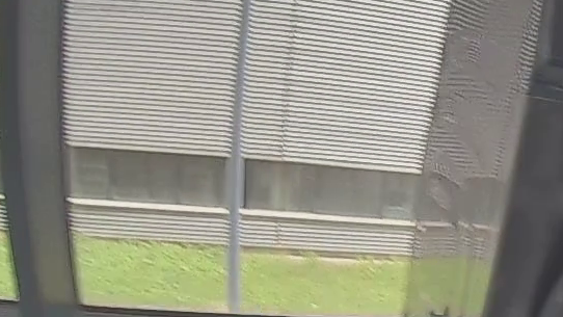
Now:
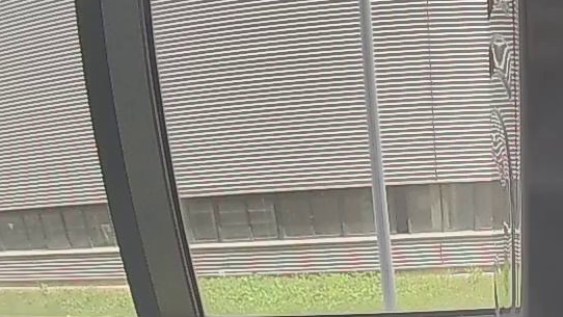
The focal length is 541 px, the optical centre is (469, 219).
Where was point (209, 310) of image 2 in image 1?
[85, 295]
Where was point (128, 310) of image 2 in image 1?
out of view
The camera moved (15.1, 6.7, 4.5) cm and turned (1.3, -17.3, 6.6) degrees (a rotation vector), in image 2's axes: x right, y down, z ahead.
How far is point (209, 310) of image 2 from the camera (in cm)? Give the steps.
Match in image 1: (85, 295)
Lens distortion: too large to triangulate
Depth ≈ 126.0 cm
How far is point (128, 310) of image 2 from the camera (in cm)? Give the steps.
Match in image 1: out of view, so can't triangulate
Depth ≈ 125.6 cm
